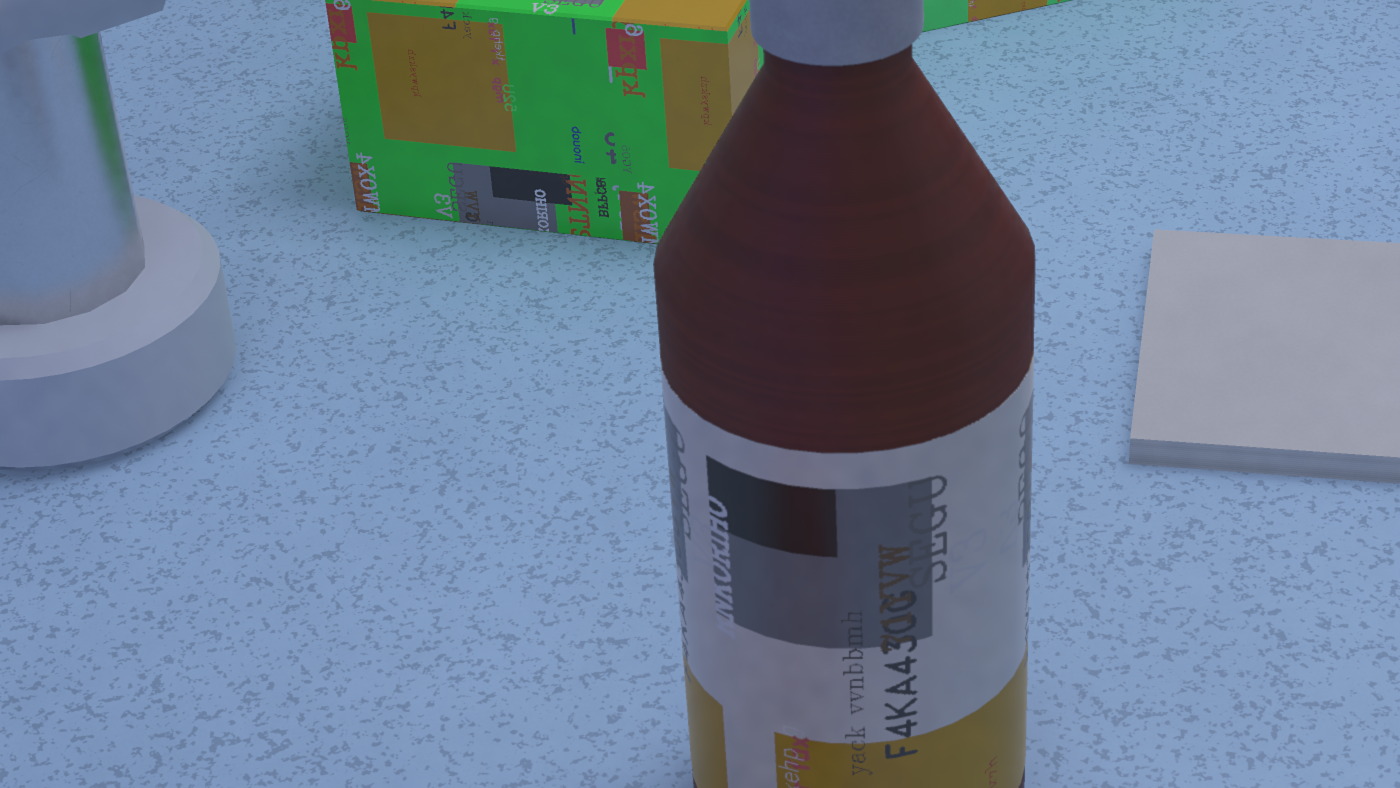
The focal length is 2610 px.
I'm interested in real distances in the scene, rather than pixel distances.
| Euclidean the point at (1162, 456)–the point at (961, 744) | 0.161 m |
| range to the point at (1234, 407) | 0.654 m |
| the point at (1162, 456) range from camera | 0.647 m |
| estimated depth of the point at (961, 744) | 0.508 m |
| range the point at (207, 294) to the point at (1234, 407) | 0.265 m |
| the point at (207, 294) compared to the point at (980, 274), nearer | The point at (980, 274) |
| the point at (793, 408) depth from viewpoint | 0.458 m |
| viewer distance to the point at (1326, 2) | 0.850 m |
